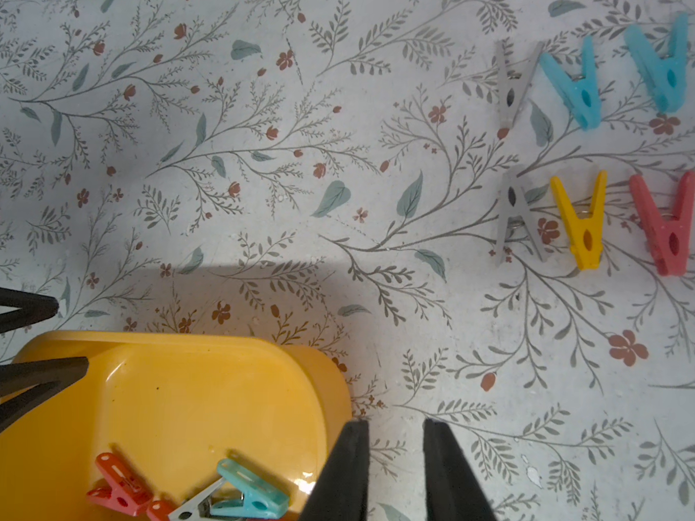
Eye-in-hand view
Relative to the camera, the spot at pixel [689, 292] sits at a depth of 16.7 cm.
Weighing the spot at pixel [203, 307] against the spot at pixel [489, 179] for camera distance, the nearer is the spot at pixel [489, 179].
The Euclidean distance from the spot at pixel [122, 217] to the spot at pixel [668, 410] measures 43.6 cm.
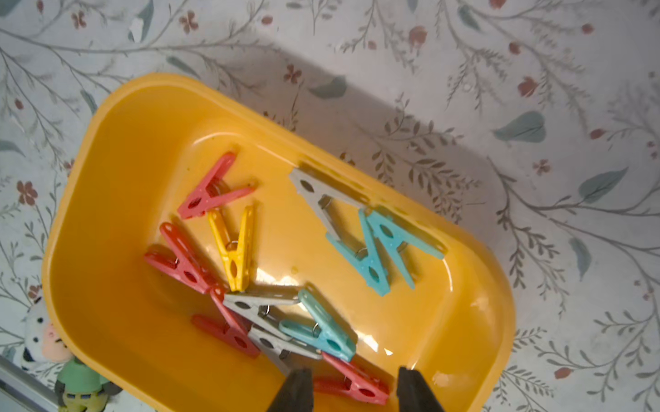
Relative to the camera, the spot at pixel [9, 51] sits at a depth of 26.1 cm.
The Euclidean distance from the spot at pixel [635, 397] to the spot at pixel [9, 51] measures 52.0 cm.
